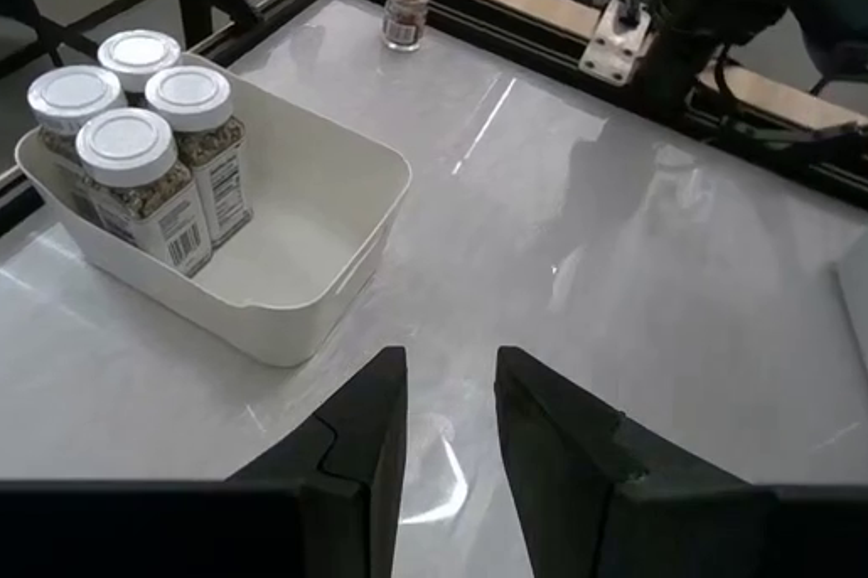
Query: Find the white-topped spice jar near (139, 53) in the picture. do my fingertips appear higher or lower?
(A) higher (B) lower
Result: (B)
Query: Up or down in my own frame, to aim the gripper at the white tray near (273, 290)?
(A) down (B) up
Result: (A)
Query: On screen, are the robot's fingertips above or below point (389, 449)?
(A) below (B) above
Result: (B)
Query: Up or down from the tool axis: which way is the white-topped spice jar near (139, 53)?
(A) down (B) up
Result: (B)
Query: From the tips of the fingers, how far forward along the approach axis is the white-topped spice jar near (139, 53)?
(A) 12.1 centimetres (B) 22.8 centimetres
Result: (B)
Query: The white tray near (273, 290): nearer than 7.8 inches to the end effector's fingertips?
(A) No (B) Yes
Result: (A)
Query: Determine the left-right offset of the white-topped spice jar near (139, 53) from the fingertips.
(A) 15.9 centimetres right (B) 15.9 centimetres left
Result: (B)
